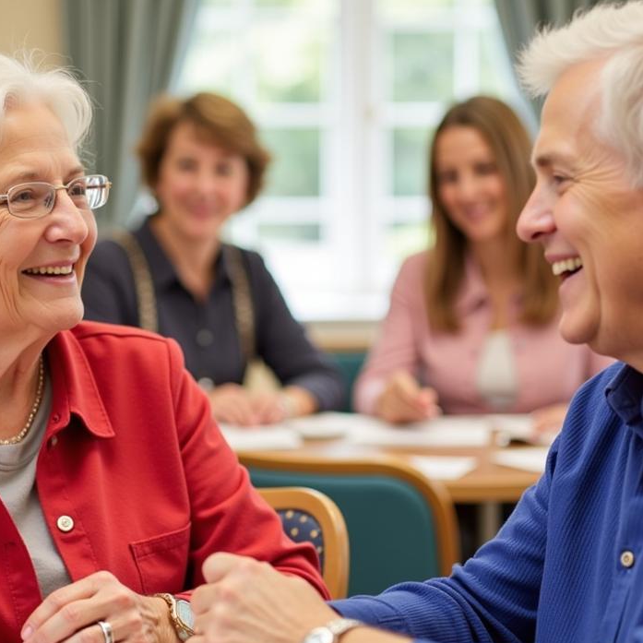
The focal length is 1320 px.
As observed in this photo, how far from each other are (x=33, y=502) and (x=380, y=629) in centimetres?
63

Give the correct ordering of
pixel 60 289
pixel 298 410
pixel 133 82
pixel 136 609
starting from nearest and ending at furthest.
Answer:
pixel 136 609 → pixel 60 289 → pixel 298 410 → pixel 133 82

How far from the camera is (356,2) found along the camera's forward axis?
19.6 ft

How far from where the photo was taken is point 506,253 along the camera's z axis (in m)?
3.86

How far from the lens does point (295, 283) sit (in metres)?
6.11

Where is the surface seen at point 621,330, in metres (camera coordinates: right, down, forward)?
(0.30, 0.01, 1.31)

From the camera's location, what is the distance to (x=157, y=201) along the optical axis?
4.07m

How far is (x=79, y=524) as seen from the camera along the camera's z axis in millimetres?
1670

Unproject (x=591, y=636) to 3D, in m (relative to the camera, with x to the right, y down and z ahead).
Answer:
(0.27, 0.31, 1.31)

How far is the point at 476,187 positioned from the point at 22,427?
7.61ft

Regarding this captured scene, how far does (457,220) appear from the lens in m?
3.94

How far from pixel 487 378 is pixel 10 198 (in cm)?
224

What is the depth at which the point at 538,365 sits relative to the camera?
3719mm

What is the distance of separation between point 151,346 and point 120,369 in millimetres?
66

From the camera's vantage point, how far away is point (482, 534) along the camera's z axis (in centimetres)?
299

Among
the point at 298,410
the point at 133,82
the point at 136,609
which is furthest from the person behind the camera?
the point at 133,82

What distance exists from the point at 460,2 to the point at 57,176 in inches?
181

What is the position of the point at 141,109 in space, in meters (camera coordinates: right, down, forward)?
(-0.78, -0.92, 5.73)

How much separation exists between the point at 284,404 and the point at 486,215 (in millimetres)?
821

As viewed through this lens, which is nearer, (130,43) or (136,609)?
(136,609)

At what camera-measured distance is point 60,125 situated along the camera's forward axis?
5.95ft

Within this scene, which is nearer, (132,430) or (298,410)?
(132,430)

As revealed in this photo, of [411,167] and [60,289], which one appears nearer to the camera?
[60,289]
